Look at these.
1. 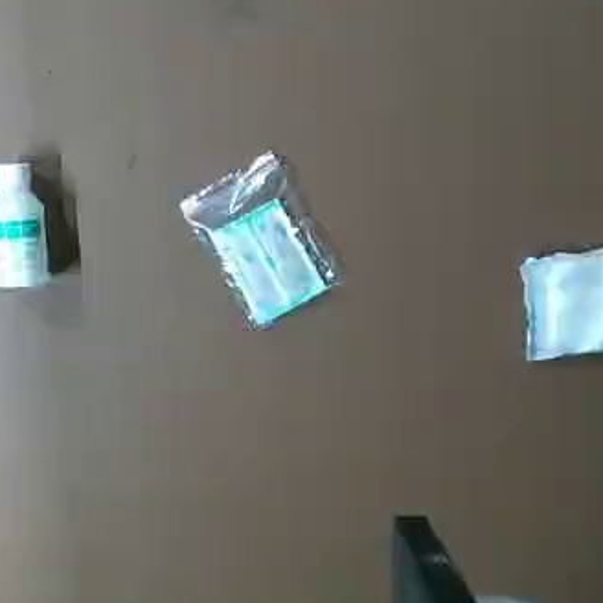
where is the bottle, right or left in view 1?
left
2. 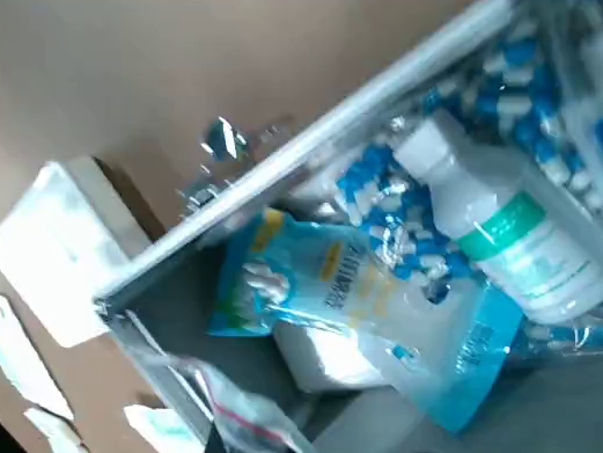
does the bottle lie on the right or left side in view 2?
right
